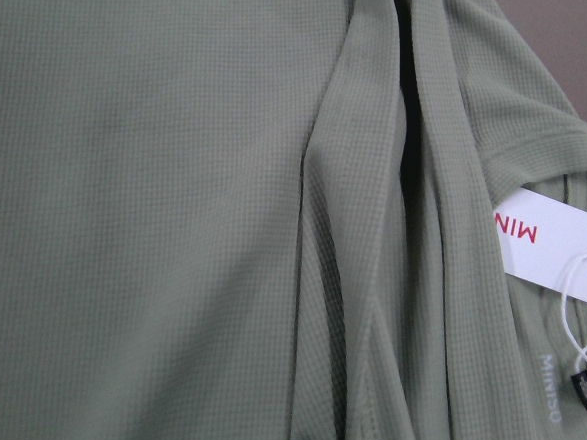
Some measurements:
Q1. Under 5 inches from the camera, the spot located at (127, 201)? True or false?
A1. False.

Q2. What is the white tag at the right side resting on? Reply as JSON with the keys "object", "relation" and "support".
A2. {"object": "white tag", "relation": "on", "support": "grey-green fabric"}

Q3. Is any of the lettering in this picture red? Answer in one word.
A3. Yes

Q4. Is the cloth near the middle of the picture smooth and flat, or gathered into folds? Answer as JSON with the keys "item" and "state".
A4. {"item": "cloth near the middle", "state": "gathered into folds"}

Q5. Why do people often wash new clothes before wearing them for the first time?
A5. Washing helps remove loose dye, dust and leftover chemicals from manufacturing.

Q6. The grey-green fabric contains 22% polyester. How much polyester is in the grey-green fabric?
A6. 22% polyester

